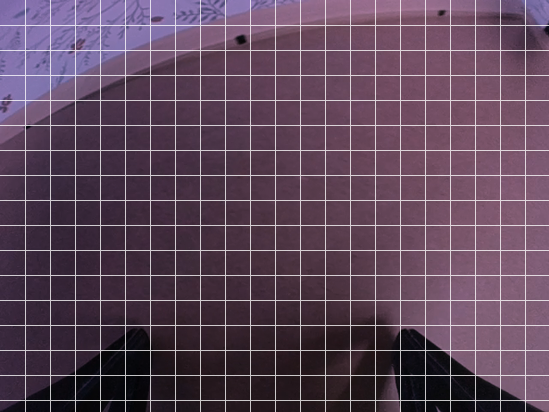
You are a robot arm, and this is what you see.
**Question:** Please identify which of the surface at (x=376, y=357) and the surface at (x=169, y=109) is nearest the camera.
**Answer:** the surface at (x=376, y=357)

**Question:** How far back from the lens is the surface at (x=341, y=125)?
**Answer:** 13.8 centimeters

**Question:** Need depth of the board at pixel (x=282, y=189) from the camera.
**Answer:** 13.2 centimeters

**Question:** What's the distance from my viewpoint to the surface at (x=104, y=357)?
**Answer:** 6.9 centimeters

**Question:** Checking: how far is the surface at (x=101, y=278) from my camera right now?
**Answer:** 12.3 centimeters

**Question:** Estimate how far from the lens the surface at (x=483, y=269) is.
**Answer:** 12.2 centimeters

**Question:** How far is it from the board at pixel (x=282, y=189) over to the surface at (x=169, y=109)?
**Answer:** 7.3 centimeters

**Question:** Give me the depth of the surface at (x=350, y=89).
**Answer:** 14.3 centimeters

